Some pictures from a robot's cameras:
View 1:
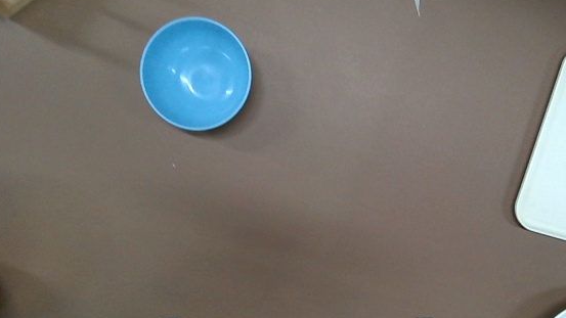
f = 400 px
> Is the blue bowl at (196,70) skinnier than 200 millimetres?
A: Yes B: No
A
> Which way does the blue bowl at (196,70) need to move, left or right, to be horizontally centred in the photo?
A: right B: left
A
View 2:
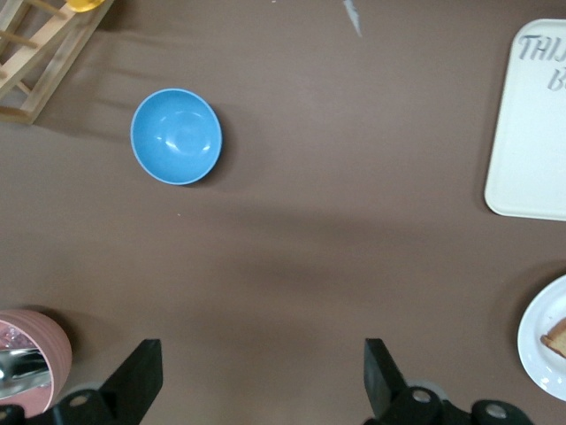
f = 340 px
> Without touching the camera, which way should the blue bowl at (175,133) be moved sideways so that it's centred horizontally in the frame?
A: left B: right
B
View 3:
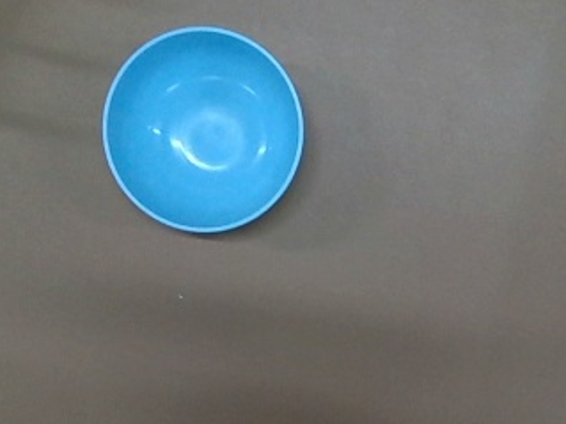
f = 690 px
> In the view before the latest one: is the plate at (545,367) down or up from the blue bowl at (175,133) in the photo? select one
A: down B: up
A
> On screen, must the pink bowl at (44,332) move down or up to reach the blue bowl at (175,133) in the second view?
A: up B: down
A
